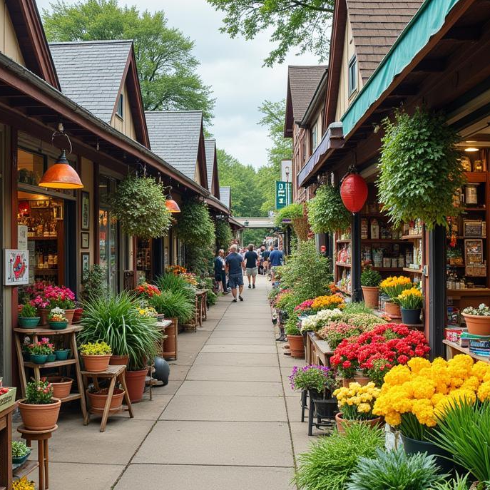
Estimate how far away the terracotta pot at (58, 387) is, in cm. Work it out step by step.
Edge pixels: (47, 380), (73, 380)
Actual span ≈ 28.1 cm
Span in the image = 73 - 47 = 26 px
Focal length ≈ 620 px
Distance = focal length · actual span / span in the image = 620 · 28.1 / 26 = 670.1 cm
